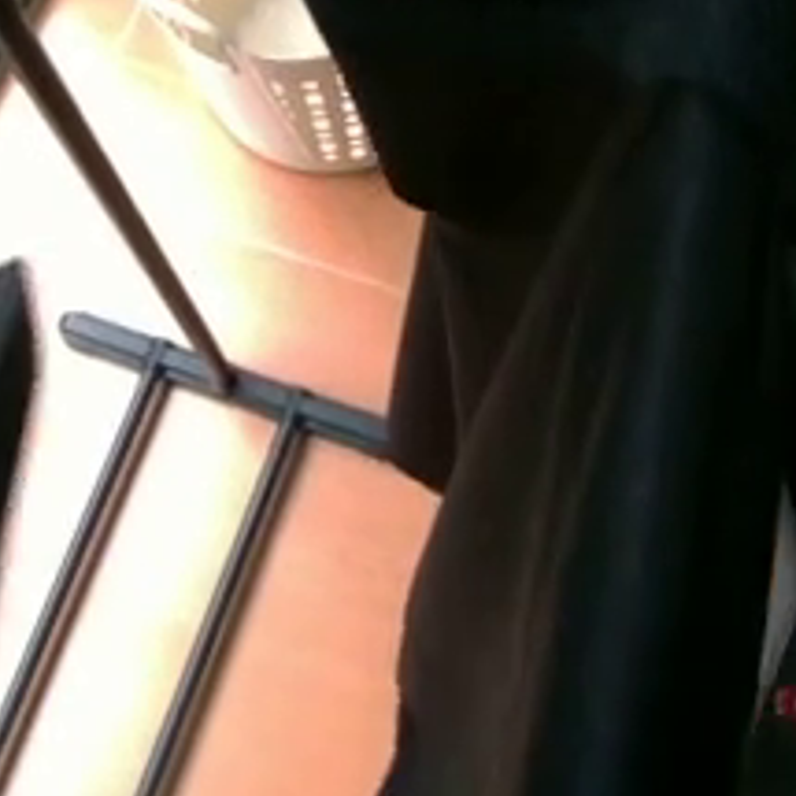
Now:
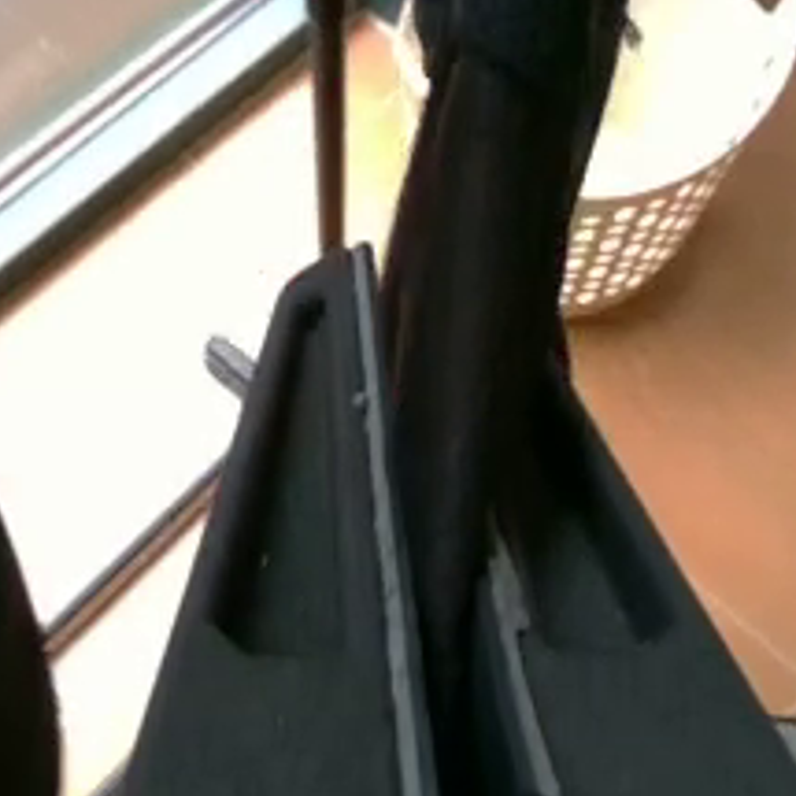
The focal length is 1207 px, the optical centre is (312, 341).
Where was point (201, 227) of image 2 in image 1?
[16, 197]
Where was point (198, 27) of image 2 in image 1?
out of view
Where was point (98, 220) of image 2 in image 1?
out of view
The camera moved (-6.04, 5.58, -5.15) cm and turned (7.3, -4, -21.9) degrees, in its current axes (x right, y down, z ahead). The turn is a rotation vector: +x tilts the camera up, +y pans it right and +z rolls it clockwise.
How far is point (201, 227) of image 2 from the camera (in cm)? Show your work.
Same point in image 1: (16, 197)
Lens distortion: small
Without the rotation = (16, 197) rotated by (-7.3, 4, 21.9) degrees = (149, 267)
Shift in x = 149 − 201 = -52 px
Pixels from centre = 149 − 312 = -163 px
Depth = (focal length × move right − pixels from centre × move ahead) / shift = (1207 × (-6.04) − (-163) × (-5.15)) / (-52) = (-7290.28 − 839.45) / (-52) = -8129.73 / (-52) = 156.3 cm
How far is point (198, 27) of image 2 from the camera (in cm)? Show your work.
Same point in image 1: out of view, so can't triangulate
Depth by eye ≈ 161.3 cm
